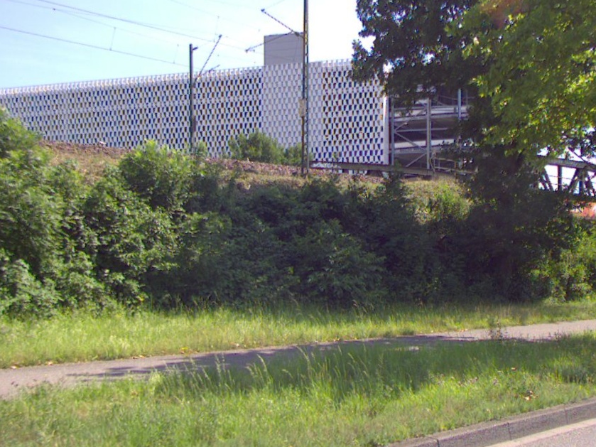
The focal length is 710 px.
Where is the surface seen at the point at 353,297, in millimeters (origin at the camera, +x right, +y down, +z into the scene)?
(1664, 2149, 21175)

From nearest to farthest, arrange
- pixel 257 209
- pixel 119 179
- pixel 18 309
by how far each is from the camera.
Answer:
pixel 18 309
pixel 119 179
pixel 257 209

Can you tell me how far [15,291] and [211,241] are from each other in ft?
16.4

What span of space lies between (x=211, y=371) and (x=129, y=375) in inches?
45.6

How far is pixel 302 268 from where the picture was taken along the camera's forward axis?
2132cm

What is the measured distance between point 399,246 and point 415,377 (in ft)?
57.5

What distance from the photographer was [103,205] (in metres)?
19.2

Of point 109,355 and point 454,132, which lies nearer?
point 109,355

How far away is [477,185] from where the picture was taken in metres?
26.7

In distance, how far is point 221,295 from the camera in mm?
19264

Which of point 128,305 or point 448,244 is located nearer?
point 128,305

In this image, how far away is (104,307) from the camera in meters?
16.4

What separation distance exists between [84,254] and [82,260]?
3.51 feet

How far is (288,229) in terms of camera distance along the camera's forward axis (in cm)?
2339

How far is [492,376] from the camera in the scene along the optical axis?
848 cm

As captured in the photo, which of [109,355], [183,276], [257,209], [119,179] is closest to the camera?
[109,355]

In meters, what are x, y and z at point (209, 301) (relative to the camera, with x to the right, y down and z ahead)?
(-2.35, 2.00, 18.65)

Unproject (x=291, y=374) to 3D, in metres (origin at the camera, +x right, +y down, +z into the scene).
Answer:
(-0.08, 1.70, 8.15)

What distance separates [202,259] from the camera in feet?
61.2

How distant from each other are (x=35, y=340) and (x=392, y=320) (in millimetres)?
8598

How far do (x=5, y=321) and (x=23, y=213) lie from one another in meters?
3.26

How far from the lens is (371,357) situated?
9.65 meters

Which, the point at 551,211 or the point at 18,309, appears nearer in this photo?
the point at 18,309
